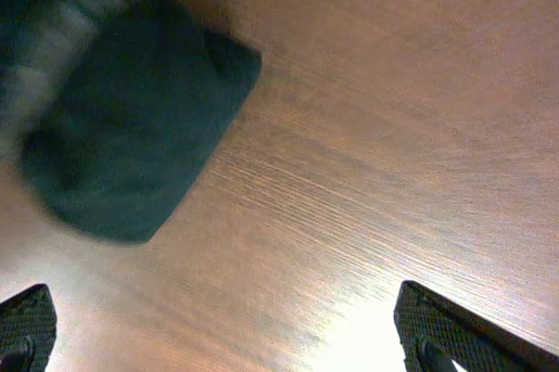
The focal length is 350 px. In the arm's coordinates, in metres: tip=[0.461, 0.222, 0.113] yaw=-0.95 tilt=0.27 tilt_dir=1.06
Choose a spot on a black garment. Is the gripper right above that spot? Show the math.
Black garment: at (122, 142)
Spot straight below the gripper: (250, 193)
Gap right in the picture ≈ -0.061 m
Gap up in the picture ≈ 0.033 m
Picture right, in the arm's axes = (cos(yaw), sin(yaw)) = (cos(-0.95), sin(-0.95)) = (0.582, -0.813)
Picture up, in the arm's axes = (-sin(yaw), cos(yaw)) = (0.813, 0.582)
Move = gap right × picture right + gap up × picture up = -0.061 × (0.582, -0.813) + 0.033 × (0.813, 0.582) = (-0.009, 0.069) m
New position = tip + move = (0.461, 0.222) + (-0.009, 0.069) = (0.452, 0.291) m
Distance to move = √((-0.009)² + 0.069²) = 0.070 m
Lined up (within 0.02 m)? 0.070 ≥ 0.02, so no
